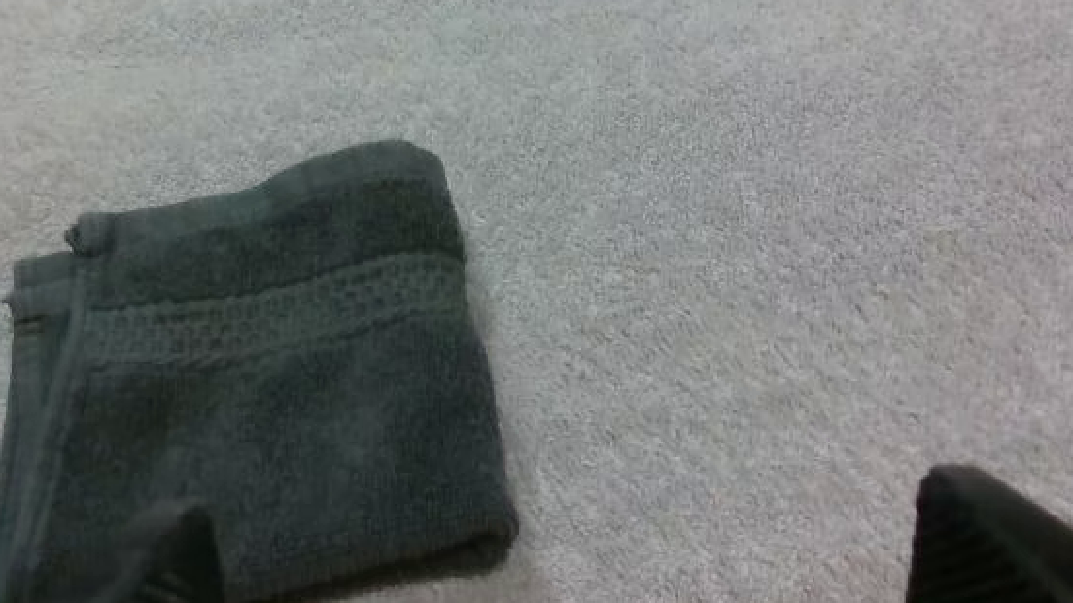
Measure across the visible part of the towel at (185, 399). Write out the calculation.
Physical span: about 14.4 cm
Edge pixels: (4, 433), (480, 346)
Apparent span = sqrt((480 - 4)^2 + (433 - 346)^2) = 484 px
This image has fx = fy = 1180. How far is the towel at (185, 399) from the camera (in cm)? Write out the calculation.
Depth = focal length * physical span / apparent span = 1180 * 14.4 / 484 = 35.1 cm
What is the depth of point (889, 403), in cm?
35.2
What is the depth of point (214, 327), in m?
0.363
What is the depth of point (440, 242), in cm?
37.1
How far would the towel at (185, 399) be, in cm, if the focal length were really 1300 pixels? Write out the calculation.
Depth = focal length * physical span / apparent span = 1300 * 14.4 / 484 = 38.7 cm
